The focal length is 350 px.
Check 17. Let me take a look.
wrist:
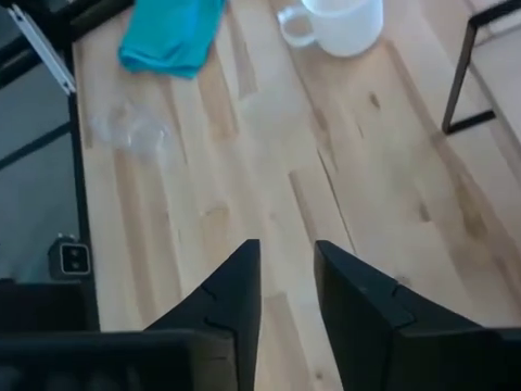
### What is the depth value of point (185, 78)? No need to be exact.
approx. 0.54 metres

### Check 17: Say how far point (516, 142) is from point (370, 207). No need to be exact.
approx. 0.18 metres

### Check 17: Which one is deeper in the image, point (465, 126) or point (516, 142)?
point (465, 126)

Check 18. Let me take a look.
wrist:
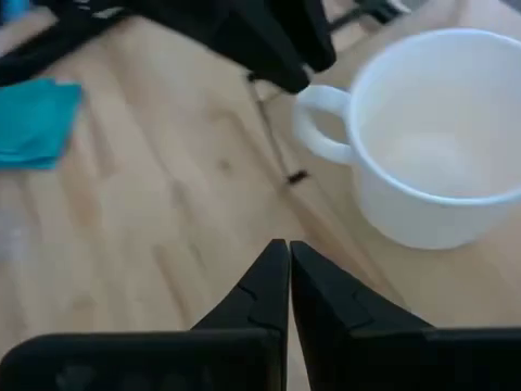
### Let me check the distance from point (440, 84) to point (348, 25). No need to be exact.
approx. 0.36 metres

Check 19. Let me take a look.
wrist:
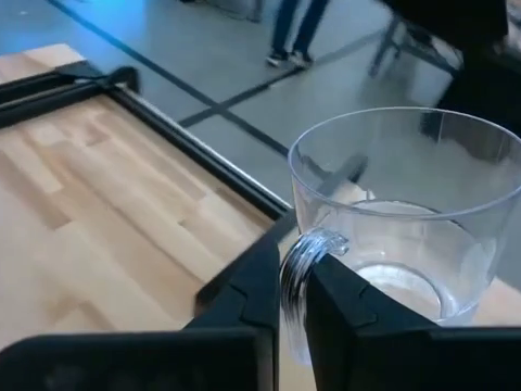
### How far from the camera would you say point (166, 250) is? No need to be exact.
approx. 0.42 metres

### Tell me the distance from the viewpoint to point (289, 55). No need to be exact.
approx. 2.76 metres

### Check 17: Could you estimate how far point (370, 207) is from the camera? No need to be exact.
approx. 0.39 metres

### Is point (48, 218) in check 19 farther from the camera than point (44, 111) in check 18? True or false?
false

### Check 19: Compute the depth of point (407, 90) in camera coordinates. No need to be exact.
approx. 2.87 metres

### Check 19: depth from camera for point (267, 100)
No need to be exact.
approx. 2.32 metres

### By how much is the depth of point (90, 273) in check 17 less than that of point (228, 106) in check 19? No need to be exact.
1.69 metres

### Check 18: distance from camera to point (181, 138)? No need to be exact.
approx. 0.48 metres

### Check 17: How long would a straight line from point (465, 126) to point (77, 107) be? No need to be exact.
approx. 0.60 metres

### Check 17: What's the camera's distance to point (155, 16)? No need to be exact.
approx. 0.57 metres

